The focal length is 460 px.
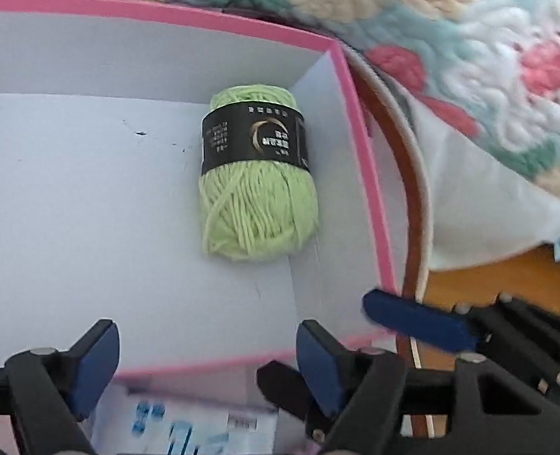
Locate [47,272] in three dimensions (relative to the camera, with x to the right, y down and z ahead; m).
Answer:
(-0.145, 0.029, 0.266)

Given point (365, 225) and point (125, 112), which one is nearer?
point (365, 225)

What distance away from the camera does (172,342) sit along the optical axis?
291 millimetres

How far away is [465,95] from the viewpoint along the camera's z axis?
27.1cm

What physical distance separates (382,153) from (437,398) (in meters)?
0.266

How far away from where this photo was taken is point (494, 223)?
0.371 metres

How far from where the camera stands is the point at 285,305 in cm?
33.3

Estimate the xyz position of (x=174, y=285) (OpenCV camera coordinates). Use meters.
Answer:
(-0.069, 0.038, 0.301)

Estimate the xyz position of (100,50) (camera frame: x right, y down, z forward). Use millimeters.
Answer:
(-111, -114, 265)

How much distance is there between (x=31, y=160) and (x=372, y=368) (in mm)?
277

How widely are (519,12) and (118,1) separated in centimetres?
22.3

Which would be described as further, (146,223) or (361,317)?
(146,223)

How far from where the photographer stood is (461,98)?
0.275m

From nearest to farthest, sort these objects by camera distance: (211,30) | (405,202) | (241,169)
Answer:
(211,30) → (241,169) → (405,202)

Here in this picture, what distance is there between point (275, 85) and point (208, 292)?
0.151 m

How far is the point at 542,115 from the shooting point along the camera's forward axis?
26.7 centimetres

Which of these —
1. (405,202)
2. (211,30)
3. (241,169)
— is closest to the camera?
(211,30)

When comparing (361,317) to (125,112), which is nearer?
(361,317)

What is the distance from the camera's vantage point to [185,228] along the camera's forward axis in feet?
1.045

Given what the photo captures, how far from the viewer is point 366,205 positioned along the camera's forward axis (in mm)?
278

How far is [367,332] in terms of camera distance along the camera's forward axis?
27.0 centimetres

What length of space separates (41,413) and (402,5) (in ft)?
0.780

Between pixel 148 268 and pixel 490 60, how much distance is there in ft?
0.831
